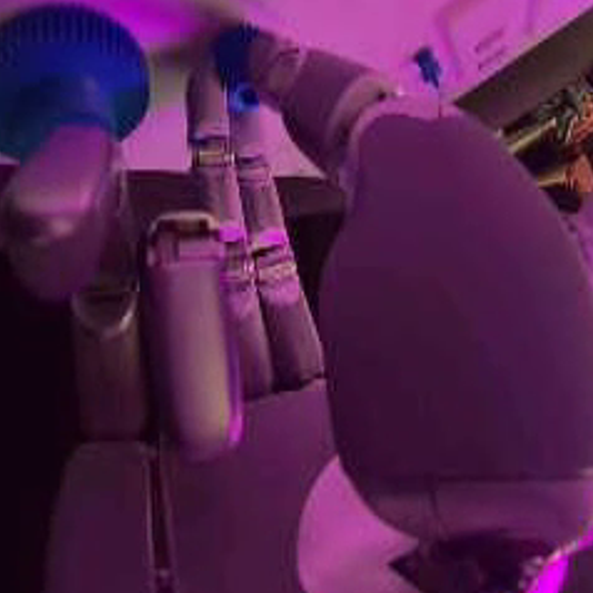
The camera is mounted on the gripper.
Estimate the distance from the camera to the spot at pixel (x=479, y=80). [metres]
0.258 meters
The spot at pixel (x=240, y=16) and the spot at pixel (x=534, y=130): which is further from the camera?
The spot at pixel (x=534, y=130)
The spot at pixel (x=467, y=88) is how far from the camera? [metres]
0.263 meters
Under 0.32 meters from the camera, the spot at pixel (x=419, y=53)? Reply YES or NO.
YES
